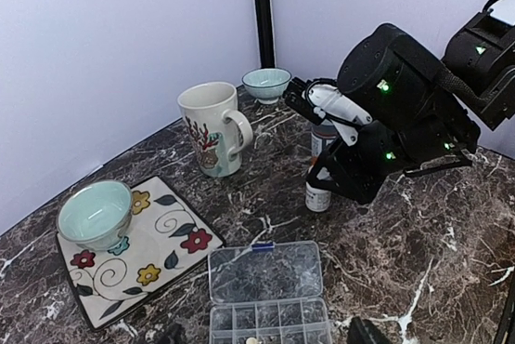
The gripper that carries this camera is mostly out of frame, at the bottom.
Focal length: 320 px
Is the pale green bowl near <96, 216> within a radius of 10 inches around the gripper fingertips? Reply YES or NO.
NO
What is the remaining forward travel for the fingers to reach the flowered plate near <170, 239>? [inches]
Something like 11.2 inches.
Tell me how much farther the gripper must advance to line up with the mug. [inches]
15.4 inches or so.
In which lateral direction, left or right, does the mug sit relative to the gripper?
Left.
Before grasping the flowered plate, should you move the gripper right? Reply YES or NO.
NO
